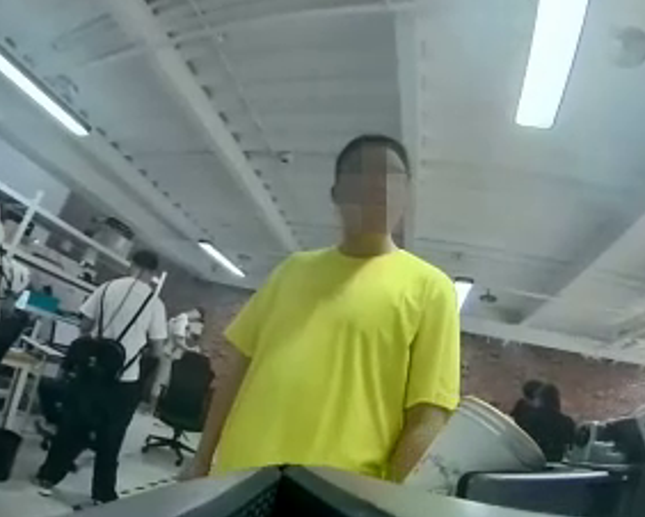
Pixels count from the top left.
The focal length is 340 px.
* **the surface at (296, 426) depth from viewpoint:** 0.63 m
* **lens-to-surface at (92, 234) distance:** 3.38 m
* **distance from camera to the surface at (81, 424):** 1.59 m
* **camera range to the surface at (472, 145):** 2.28 m
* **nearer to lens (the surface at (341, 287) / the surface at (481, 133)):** The surface at (341, 287)
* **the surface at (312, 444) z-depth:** 0.61 m
